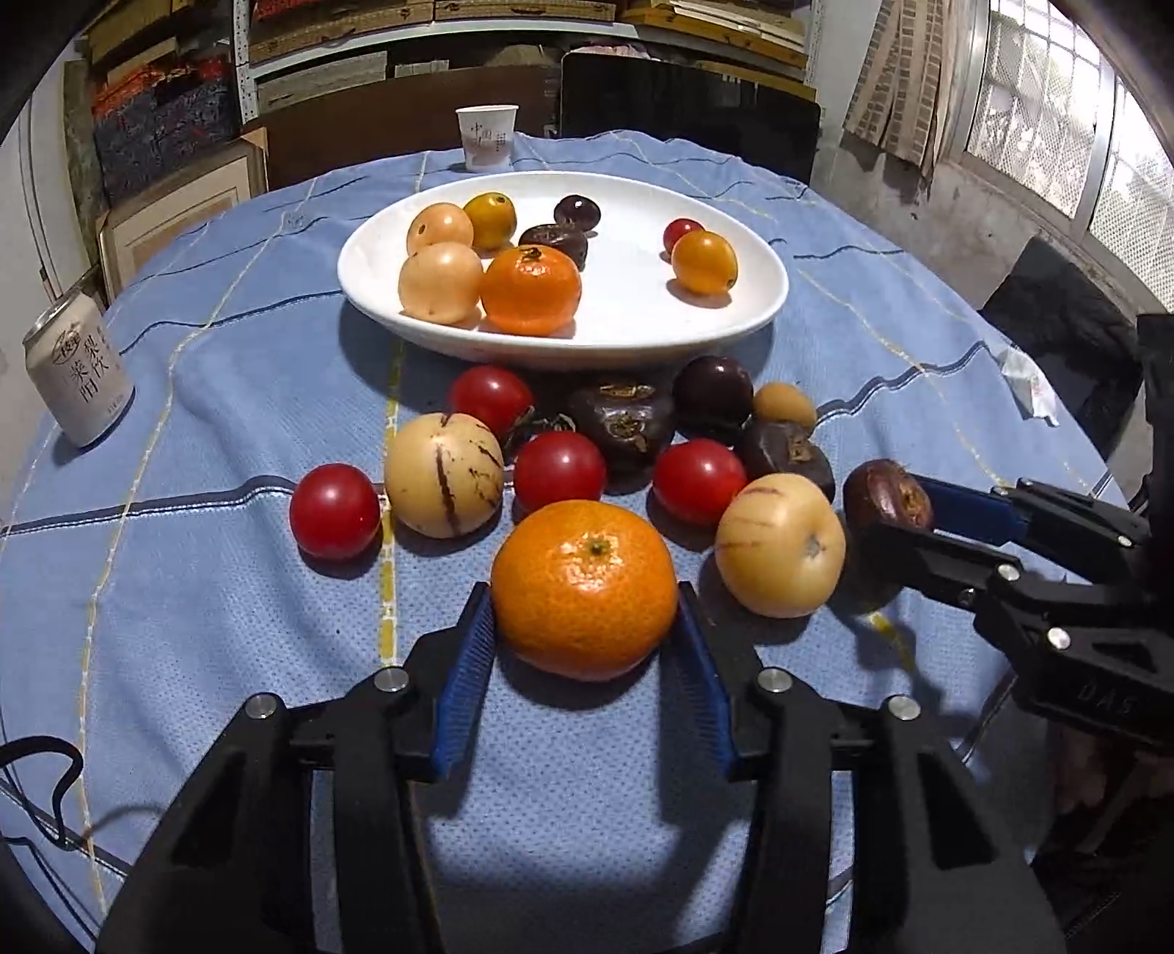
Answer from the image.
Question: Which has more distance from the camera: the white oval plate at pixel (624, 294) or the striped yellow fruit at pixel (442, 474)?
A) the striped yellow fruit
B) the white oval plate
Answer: B) the white oval plate

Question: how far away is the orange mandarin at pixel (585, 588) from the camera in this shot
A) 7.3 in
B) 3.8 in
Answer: B) 3.8 in

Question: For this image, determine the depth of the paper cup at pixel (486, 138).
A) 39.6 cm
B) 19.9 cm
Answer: A) 39.6 cm

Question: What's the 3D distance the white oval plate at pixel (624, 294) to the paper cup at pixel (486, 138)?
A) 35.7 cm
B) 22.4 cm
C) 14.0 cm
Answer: A) 35.7 cm

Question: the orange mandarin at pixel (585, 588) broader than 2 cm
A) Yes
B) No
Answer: A) Yes

